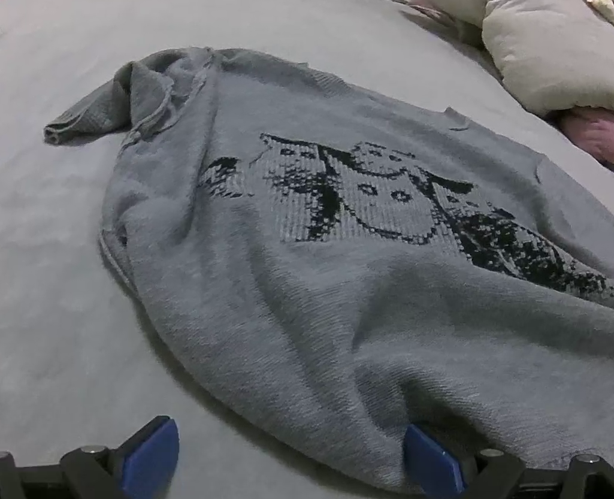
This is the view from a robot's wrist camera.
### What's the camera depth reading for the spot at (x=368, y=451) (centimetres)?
13.8 cm

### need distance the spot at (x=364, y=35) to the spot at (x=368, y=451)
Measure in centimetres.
74.0 cm

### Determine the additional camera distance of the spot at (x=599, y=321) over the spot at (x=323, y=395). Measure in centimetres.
5.7 cm

